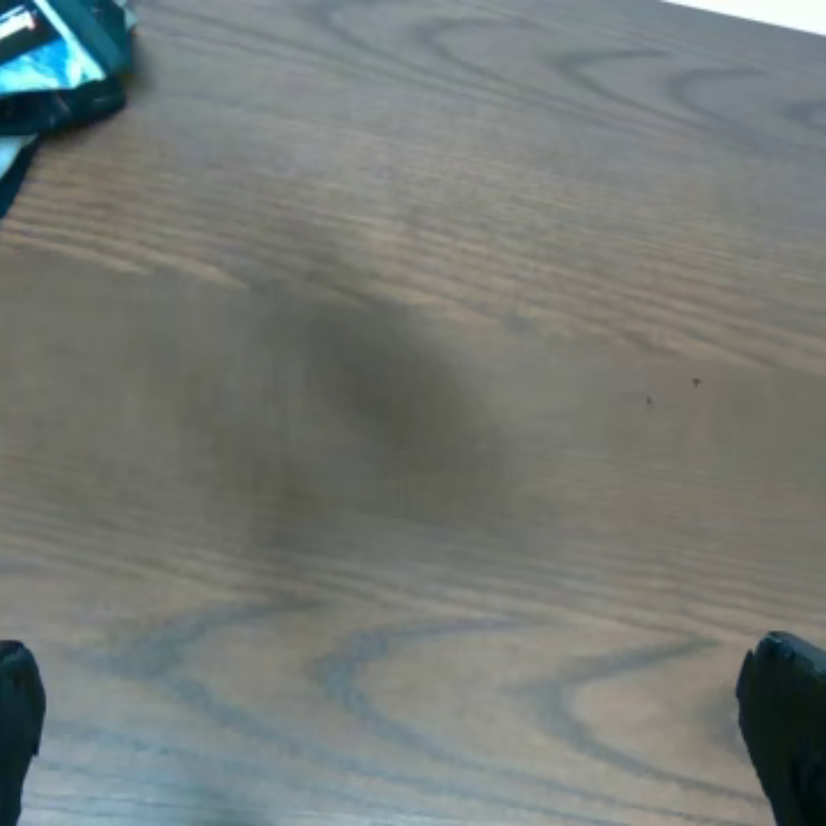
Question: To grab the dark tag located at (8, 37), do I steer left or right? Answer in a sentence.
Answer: The dark tag located at (8, 37) lies to the gripper's left.

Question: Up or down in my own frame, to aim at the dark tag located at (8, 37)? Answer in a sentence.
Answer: Judging by the wrist camera, the tool tip reaches alignment with the dark tag located at (8, 37) by moving up.

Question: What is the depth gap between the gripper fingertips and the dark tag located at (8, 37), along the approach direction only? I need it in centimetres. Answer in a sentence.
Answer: Projected onto the approach axis, the distance from the fingertips to the dark tag located at (8, 37) comes to 36.9 cm.

